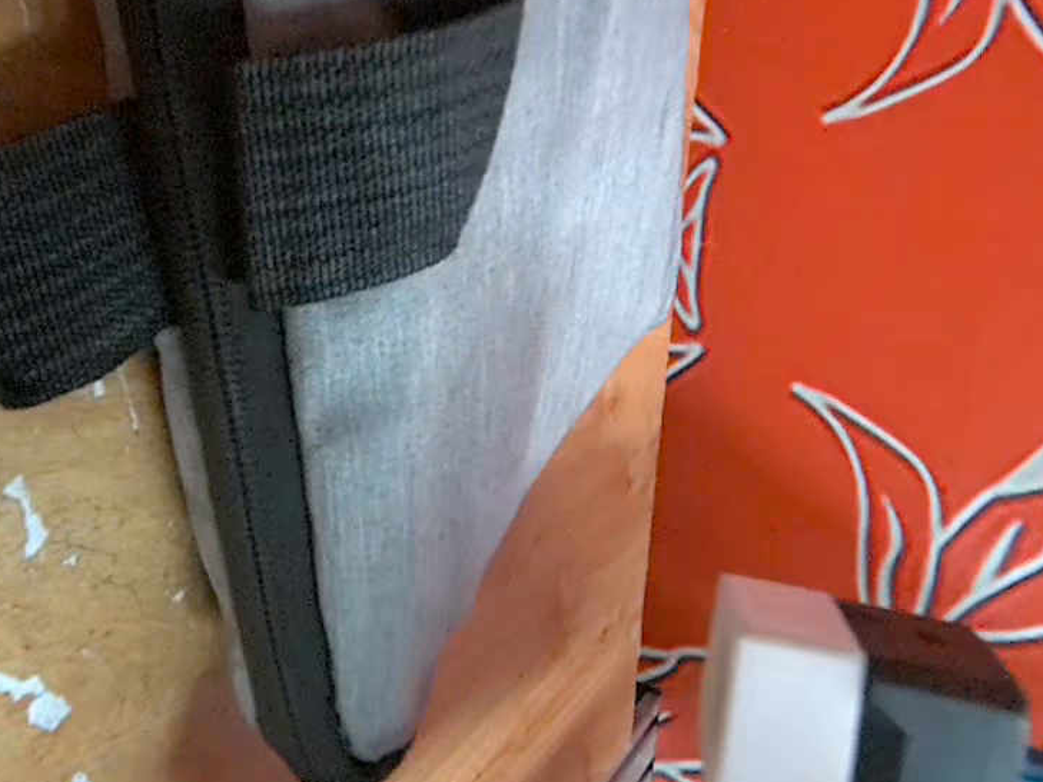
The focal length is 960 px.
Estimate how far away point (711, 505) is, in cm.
64.3
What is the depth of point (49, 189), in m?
0.14
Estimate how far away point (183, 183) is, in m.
0.15
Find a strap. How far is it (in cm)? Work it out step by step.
Location: (368, 127)
Edges: (359, 45), (419, 269)
Span in pixels = √((419 - 359)² + (269 - 45)²) = 232 px
Physical span ≈ 3.9 cm
Depth = focal length · physical span / span in pixels = 960 · 3.9 / 232 = 16.1 cm
